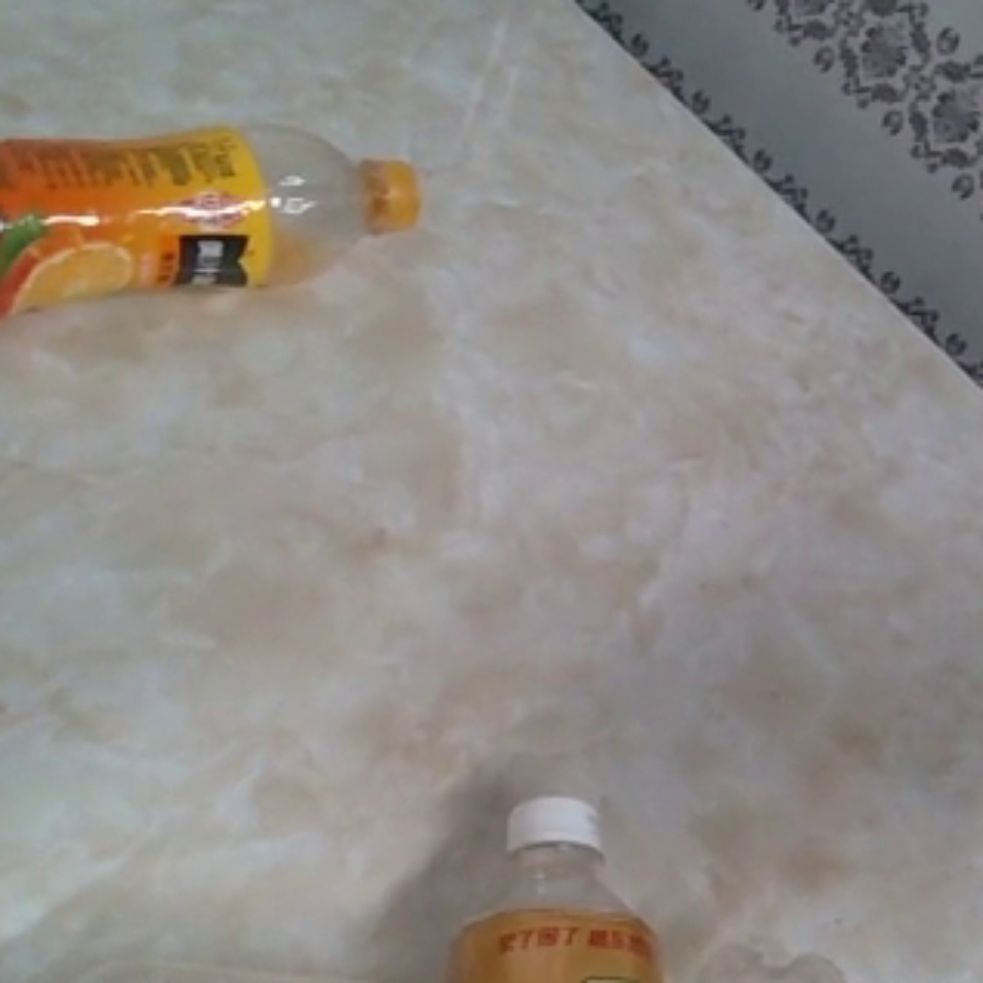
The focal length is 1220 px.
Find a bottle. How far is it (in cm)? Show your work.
Pixel: (7, 224)
Opposite edges: (149, 137), (154, 285)
Apparent span = sqrt((154 - 149)**2 + (285 - 137)**2) = 148 px
Real span ~ 5.4 cm
Depth = focal length * real span / apparent span = 1220 * 5.4 / 148 = 44.5 cm
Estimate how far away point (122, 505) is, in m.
0.44
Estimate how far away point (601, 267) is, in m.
0.62
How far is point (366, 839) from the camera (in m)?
0.41
